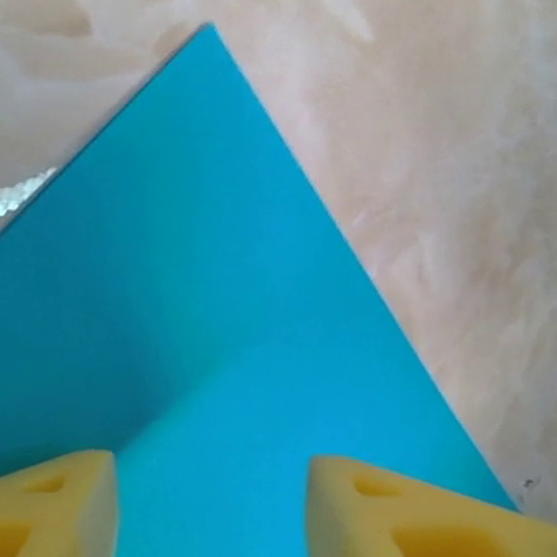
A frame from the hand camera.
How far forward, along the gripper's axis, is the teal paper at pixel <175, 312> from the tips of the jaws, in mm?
Around 20 mm forward.

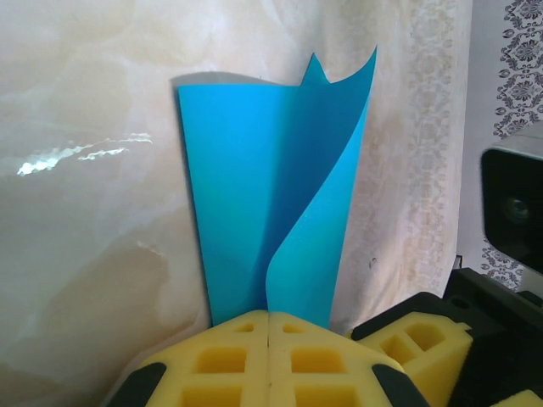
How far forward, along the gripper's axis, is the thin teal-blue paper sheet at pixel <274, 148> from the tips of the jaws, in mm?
Around 20 mm forward.

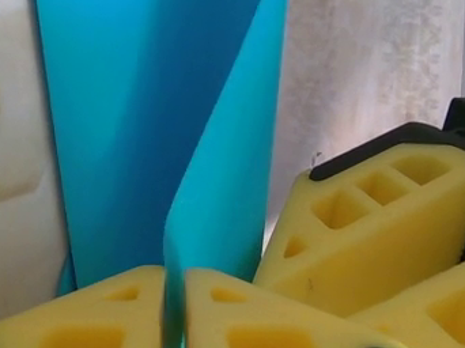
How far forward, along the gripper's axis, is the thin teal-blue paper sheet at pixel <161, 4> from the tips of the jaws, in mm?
Around 34 mm forward.

